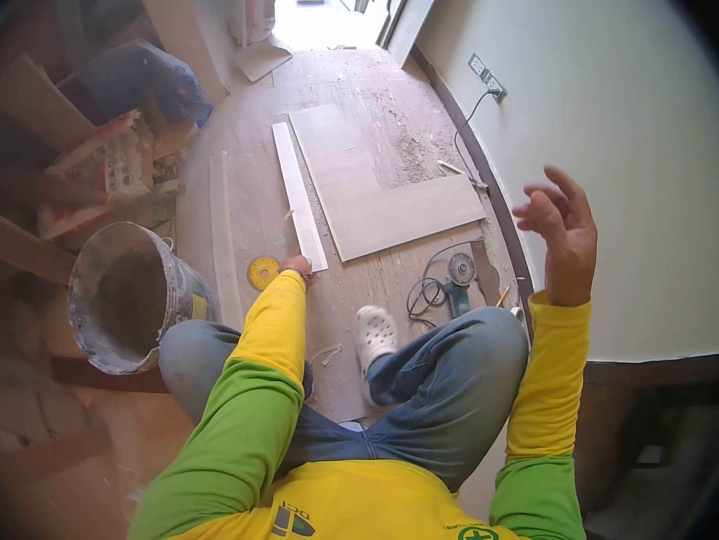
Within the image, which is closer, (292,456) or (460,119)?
(292,456)

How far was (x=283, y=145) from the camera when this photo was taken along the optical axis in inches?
32.68

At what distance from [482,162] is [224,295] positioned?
3.329 ft

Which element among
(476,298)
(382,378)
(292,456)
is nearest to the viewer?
(292,456)

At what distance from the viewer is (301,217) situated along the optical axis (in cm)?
70.5

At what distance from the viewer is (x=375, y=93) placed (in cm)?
100.2

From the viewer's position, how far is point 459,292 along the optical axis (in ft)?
2.530

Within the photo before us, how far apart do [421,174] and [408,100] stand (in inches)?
15.85

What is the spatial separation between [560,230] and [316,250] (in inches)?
21.37

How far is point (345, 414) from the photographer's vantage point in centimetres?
70.1

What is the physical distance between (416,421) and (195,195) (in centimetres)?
86.8

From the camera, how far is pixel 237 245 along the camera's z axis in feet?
2.482

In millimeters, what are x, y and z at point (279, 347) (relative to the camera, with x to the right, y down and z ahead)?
(-99, 98, 331)

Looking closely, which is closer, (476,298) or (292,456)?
(292,456)

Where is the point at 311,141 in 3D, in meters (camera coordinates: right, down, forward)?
(-0.159, -0.446, 0.881)

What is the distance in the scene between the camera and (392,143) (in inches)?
37.12

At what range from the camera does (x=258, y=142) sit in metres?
0.847

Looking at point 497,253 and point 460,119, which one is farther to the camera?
point 460,119

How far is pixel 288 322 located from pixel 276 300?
0.213 feet

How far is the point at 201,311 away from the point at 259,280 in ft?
0.681

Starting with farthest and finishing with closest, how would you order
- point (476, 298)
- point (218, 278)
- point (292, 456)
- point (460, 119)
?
point (460, 119) → point (476, 298) → point (218, 278) → point (292, 456)

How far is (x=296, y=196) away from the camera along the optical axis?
0.724 metres

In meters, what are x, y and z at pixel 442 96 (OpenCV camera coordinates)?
(0.404, -0.807, 1.082)
